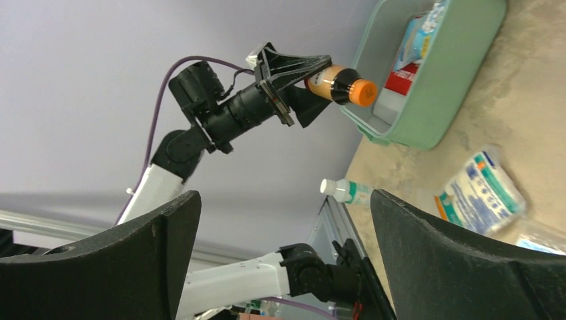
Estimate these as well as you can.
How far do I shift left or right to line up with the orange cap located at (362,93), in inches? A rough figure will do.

right by 3 in

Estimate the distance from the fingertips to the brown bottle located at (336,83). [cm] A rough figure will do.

24 cm

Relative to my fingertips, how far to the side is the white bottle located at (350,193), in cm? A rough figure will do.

right by 12 cm

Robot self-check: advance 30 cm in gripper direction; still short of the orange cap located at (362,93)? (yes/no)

no

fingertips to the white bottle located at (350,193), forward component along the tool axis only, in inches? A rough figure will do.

9 in

